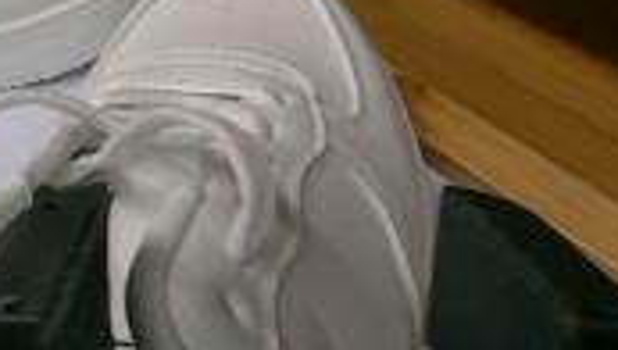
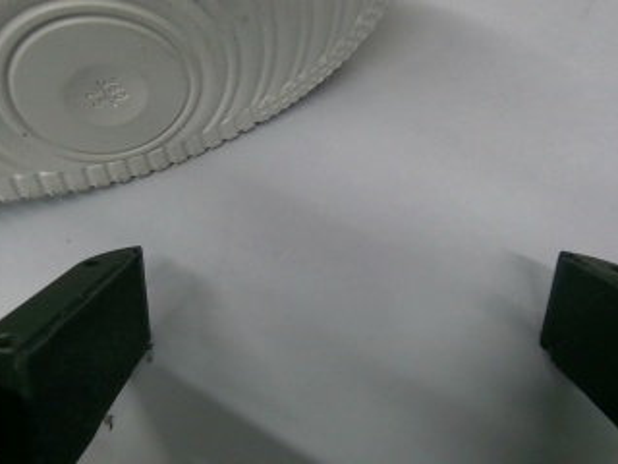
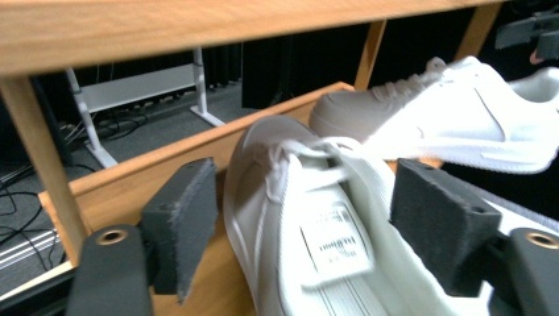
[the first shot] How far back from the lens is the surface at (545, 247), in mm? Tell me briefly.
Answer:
Depth: 89 mm.
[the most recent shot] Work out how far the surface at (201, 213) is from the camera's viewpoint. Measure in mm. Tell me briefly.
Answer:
About 84 mm.
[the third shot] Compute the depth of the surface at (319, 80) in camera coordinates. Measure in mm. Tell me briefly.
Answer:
Maybe 1754 mm.
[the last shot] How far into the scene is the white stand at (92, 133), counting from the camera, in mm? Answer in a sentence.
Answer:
I'd estimate 1710 mm.
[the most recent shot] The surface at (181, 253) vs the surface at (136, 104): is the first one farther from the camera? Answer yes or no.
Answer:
No
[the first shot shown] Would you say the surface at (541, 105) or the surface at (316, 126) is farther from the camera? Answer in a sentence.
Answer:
My answer is the surface at (541, 105).
